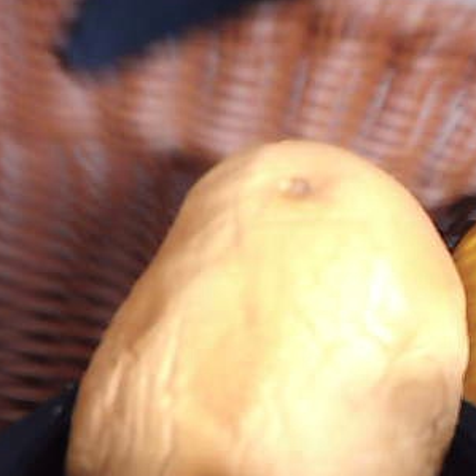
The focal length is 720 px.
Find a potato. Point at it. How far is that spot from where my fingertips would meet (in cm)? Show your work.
Where the fingertips would meet: pixel (250, 406), depth ≈ 13.3 cm
Potato: pixel (265, 401), depth ≈ 8.4 cm
Forward = object depth - fingertip depth = 8.4 - 13.3 = -4.9 cm
Right of the fingertips ≈ 0.2 cm
Down from the fingertips ≈ -1.1 cm
Straight-line distance = sqrt(forward^2 + right^2 + down^2) = sqrt((-4.9)^2 + 0.2^2 + (-1.1)^2) = 5.0 cm
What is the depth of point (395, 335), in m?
0.091
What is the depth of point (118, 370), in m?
0.093
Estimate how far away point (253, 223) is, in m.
0.096
